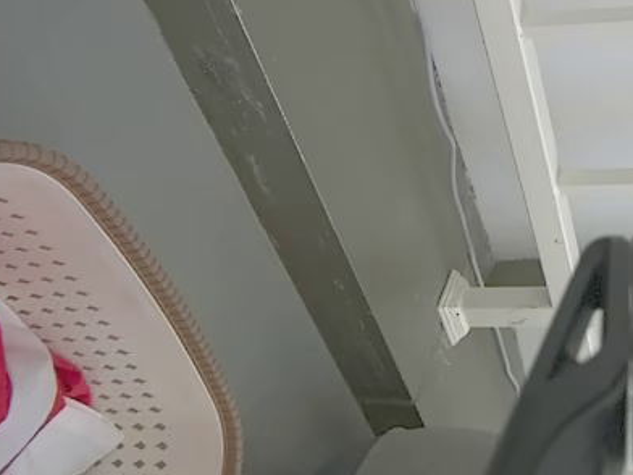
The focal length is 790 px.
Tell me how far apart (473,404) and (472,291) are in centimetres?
18.5

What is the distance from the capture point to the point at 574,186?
0.844m

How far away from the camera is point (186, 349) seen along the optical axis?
0.556 m

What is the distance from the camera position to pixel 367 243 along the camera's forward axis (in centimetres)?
87.3

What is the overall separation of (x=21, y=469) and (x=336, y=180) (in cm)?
38.7

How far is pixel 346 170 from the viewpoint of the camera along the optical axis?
841 millimetres

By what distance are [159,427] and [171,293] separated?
11.6 cm

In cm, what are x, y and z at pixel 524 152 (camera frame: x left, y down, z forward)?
(-21.5, -9.2, 82.9)

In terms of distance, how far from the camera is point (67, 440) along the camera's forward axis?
1.901 ft

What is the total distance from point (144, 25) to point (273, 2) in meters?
0.106

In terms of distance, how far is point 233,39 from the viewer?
0.714m

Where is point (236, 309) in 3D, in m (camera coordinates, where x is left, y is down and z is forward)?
(0.069, 0.067, 0.812)

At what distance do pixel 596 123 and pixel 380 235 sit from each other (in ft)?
1.218

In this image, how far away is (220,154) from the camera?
0.799 metres

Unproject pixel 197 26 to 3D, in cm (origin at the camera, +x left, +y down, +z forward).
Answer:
(9.3, -17.6, 71.9)

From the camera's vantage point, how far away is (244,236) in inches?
32.43

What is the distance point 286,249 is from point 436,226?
25.4cm

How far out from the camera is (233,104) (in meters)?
0.761
